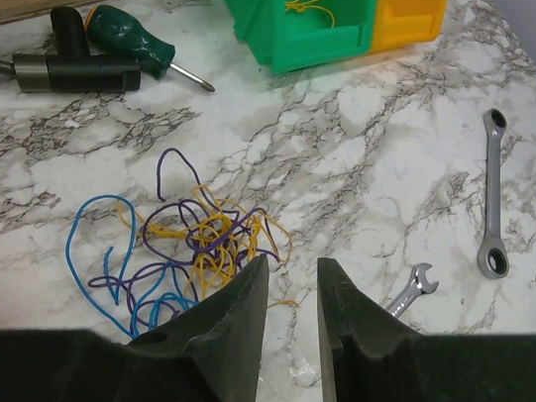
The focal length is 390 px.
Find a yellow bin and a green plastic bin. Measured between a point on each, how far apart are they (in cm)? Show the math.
Yellow bin: pixel (411, 2), depth ≈ 43.9 cm
Green plastic bin: pixel (287, 41), depth ≈ 32.5 cm
Difference in the image plane ≈ 16.6 cm
Depth difference = 43.9 - 32.5 = 11.4 cm
Distance = √(difference in the image plane² + depth difference²) = √(16.6² + 11.4²) = 20.1 cm
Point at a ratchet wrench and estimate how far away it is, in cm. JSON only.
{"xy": [492, 256], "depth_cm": 42.2}
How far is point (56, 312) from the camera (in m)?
0.232
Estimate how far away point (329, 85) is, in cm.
39.3
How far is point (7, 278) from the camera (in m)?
0.226
